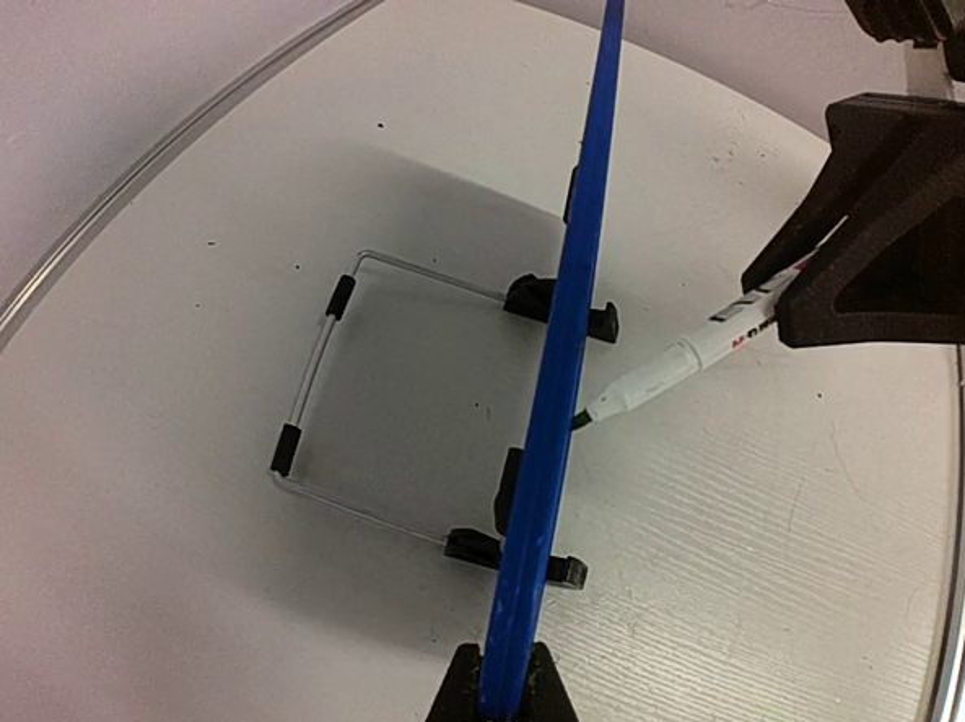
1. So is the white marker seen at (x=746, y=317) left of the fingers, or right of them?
right
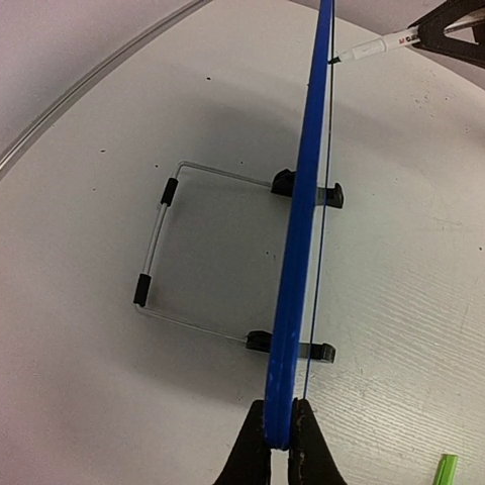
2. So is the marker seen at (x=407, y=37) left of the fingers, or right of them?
right
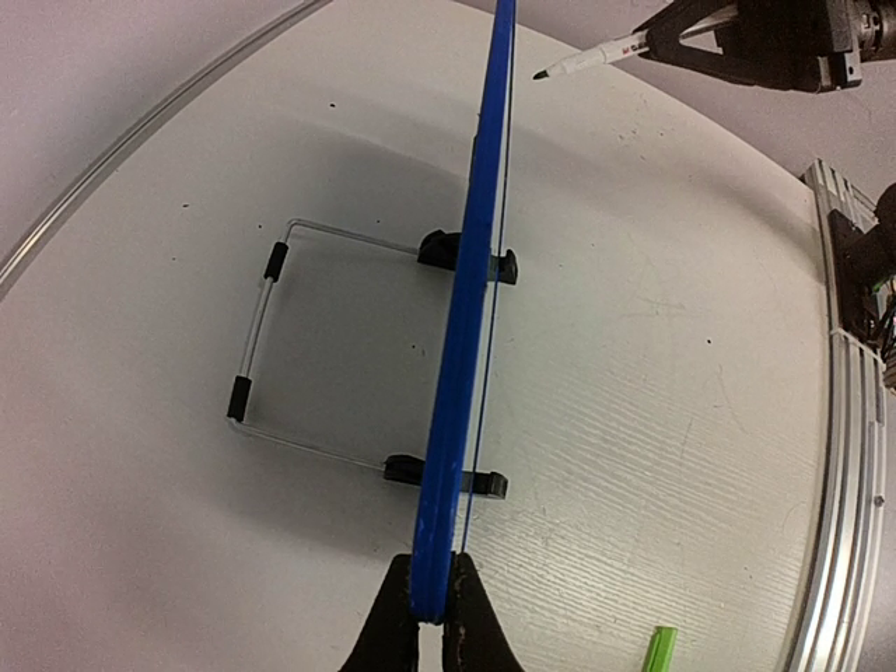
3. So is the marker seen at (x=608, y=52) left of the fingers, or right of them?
right
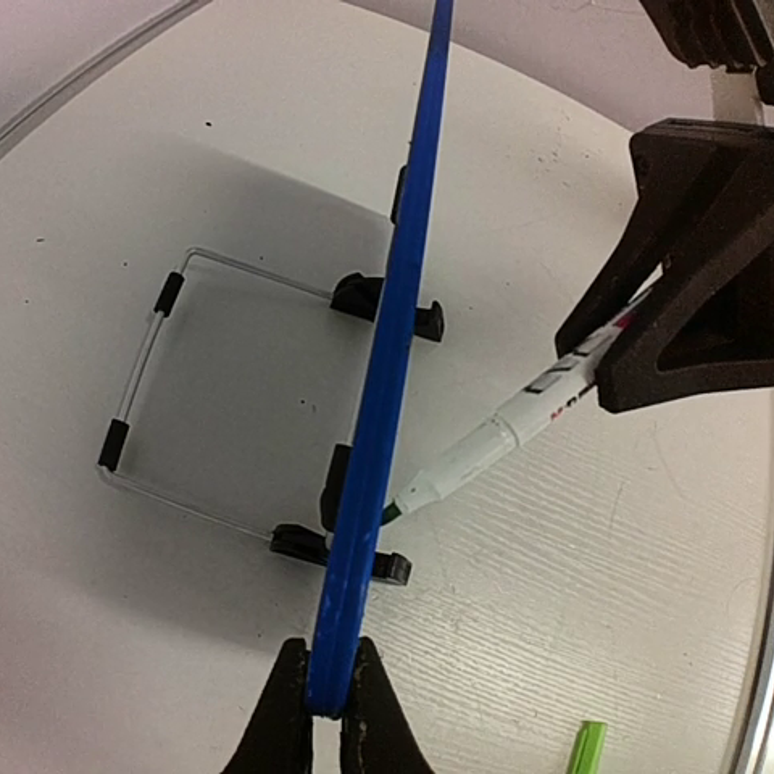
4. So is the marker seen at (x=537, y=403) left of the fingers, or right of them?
right
